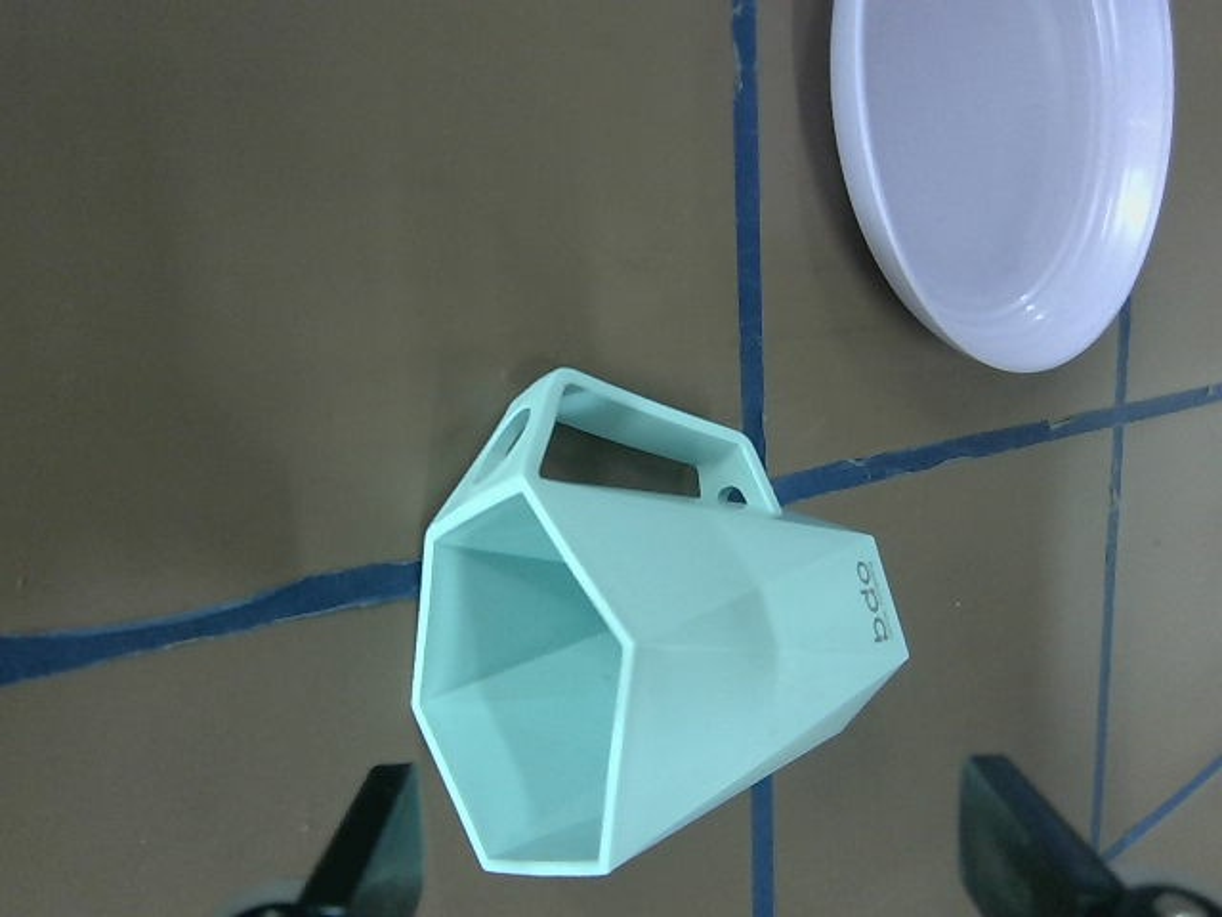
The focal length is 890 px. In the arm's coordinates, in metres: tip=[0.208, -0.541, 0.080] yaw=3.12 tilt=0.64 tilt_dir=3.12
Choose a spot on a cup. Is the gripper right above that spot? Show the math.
Cup: at (650, 669)
Going straight down, the gripper lands at: (653, 762)
Offset right in the picture ~ 0.000 m
Offset up in the picture ~ 0.019 m
Picture right, in the arm's axes = (cos(yaw), sin(yaw)) = (cos(3.12), sin(3.12)) = (-1.000, 0.022)
Picture up, in the arm's axes = (-sin(yaw), cos(yaw)) = (-0.022, -1.000)
Move = offset right * picture right + offset up * picture up = 0.000 * (-1.000, 0.022) + 0.019 * (-0.022, -1.000) = (0.000, -0.019) m
Goal = tip + move = (0.208, -0.541) + (0.000, -0.019) = (0.208, -0.560) m
Length of the move = sqrt(0.000**2 + (-0.019)**2) = 0.019 m
Lined up (within 0.02 m)? 0.019 < 0.02, so yes
